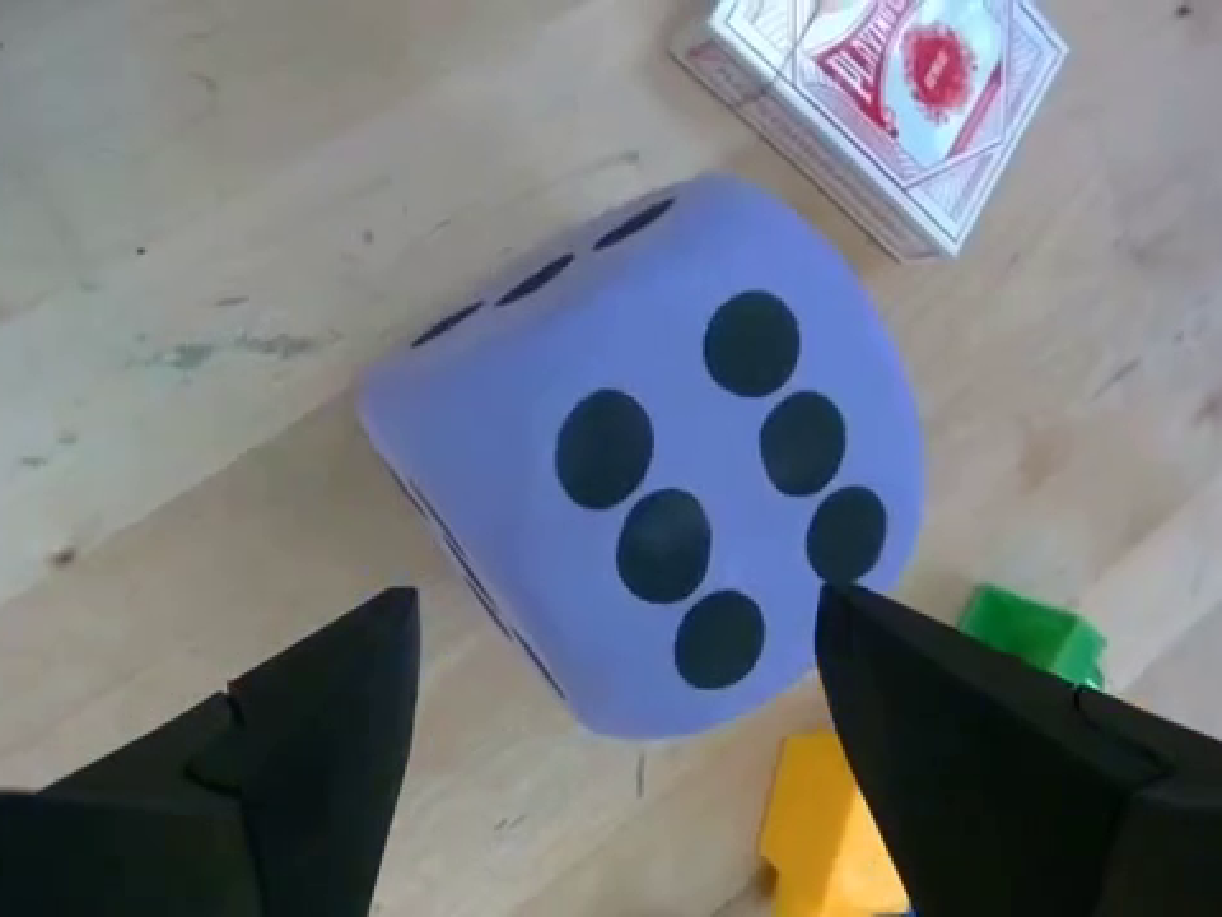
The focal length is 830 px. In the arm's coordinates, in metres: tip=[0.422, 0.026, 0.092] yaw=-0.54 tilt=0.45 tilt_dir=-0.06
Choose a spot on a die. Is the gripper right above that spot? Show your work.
Die: at (673, 510)
Spot straight below the gripper: (575, 586)
Gap right in the picture ≈ 0.016 m
Gap up in the picture ≈ 0.010 m
Picture right, in the arm's axes = (cos(yaw), sin(yaw)) = (cos(-0.54), sin(-0.54)) = (0.858, -0.514)
Picture up, in the arm's axes = (-sin(yaw), cos(yaw)) = (0.514, 0.858)
Move = gap right * picture right + gap up * picture up = 0.016 * (0.858, -0.514) + 0.010 * (0.514, 0.858) = (0.019, 0.000) m
Goal = tip + move = (0.422, 0.026) + (0.019, 0.000) = (0.441, 0.026) m
Distance to move = sqrt(0.019^2 + 0.000^2) = 0.019 m
Lined up (within 0.02 m)? 0.019 < 0.02, so yes
